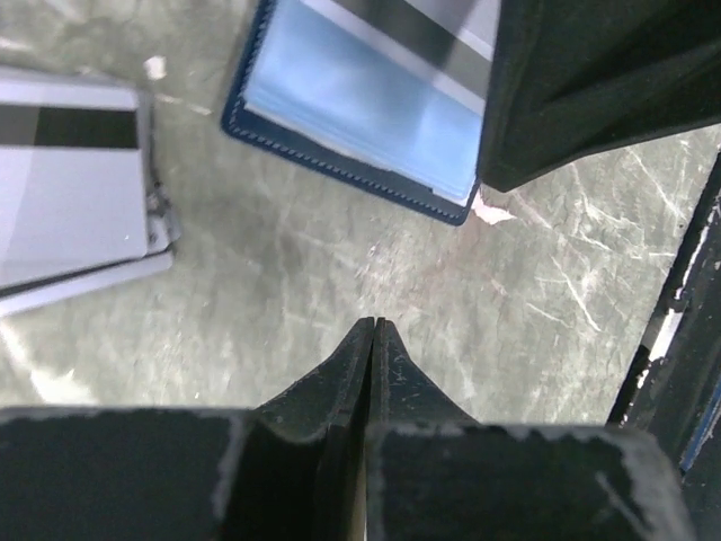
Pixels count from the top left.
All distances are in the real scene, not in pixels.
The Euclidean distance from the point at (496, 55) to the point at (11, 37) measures 0.15 m.
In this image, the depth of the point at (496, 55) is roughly 0.10 m.
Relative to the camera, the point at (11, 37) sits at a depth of 0.16 m.
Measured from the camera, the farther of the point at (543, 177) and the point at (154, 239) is the point at (543, 177).
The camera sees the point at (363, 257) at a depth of 0.20 m.
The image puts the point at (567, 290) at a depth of 0.23 m.
